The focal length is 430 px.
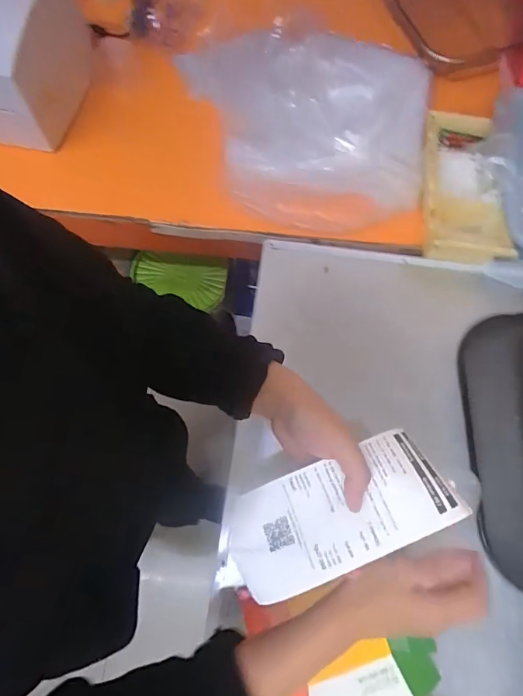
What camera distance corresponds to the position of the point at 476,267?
0.578 meters

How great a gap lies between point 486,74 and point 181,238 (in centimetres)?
61.4

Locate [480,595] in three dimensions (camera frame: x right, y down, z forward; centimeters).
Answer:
(16.6, 18.5, 33.0)

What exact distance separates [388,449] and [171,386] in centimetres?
19.7

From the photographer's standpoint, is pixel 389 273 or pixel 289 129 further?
pixel 289 129

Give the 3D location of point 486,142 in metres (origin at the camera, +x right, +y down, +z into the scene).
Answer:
(0.323, -0.296, 0.588)

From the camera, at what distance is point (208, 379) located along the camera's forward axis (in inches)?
15.50

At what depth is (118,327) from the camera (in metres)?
0.375

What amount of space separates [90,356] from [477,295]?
1.589 ft

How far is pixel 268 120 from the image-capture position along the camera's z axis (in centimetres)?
64.5

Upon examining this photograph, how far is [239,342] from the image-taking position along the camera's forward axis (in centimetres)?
38.6

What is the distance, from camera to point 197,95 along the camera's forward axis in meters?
0.693

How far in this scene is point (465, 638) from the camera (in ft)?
1.486

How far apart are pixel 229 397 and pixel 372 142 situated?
504 mm

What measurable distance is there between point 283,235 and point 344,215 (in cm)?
9.4

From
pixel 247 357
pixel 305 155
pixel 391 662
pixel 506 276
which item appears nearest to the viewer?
pixel 247 357

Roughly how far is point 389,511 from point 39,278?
318mm

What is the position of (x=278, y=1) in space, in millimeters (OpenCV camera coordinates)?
(33, -674, 801)

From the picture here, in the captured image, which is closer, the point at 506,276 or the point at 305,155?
the point at 506,276

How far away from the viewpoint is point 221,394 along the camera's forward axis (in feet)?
1.296

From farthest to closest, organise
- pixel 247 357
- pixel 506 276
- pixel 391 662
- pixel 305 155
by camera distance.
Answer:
1. pixel 305 155
2. pixel 506 276
3. pixel 391 662
4. pixel 247 357

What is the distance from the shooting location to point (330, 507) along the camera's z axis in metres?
0.332

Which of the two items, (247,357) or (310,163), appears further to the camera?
(310,163)
